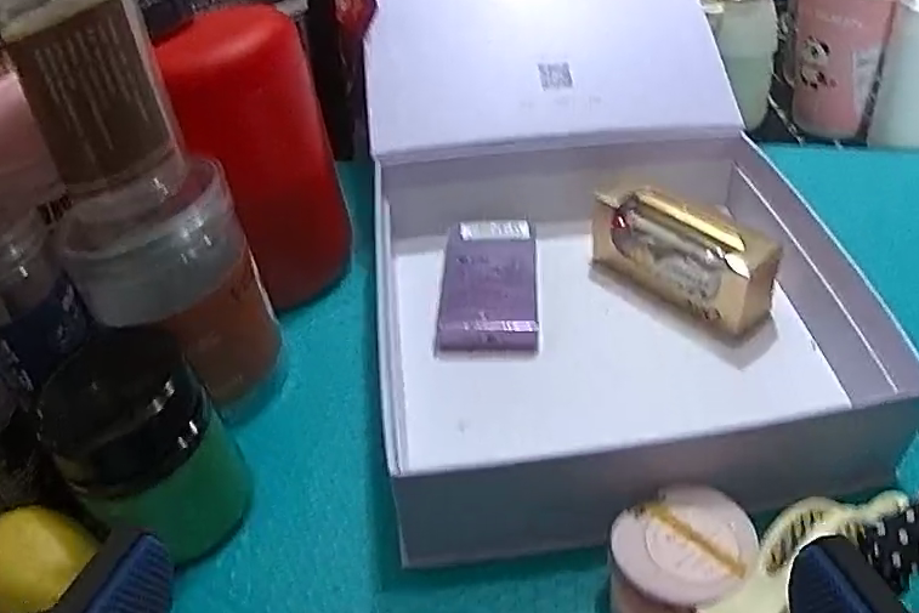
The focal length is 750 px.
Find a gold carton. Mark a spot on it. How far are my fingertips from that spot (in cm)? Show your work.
Where the fingertips would meet: at (469, 511), depth: about 13.1 cm
Gold carton: at (688, 255), depth: about 36.3 cm
Forward = object depth - fingertip depth = 36.3 - 13.1 = 23.2 cm
Right of the fingertips: about 11.0 cm
Down from the fingertips: about -6.6 cm
Straight-line distance = sqrt(forward^2 + right^2 + down^2) = sqrt(23.2^2 + 11.0^2 + (-6.6)^2) = 26.5 cm
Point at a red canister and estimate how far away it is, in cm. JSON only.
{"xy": [236, 74], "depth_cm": 32.4}
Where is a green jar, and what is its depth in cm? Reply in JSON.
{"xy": [135, 436], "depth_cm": 24.4}
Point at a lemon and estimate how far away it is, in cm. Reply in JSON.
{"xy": [34, 550], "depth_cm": 23.8}
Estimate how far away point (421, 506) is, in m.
0.259
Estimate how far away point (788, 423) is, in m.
0.255
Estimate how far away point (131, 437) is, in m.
0.243
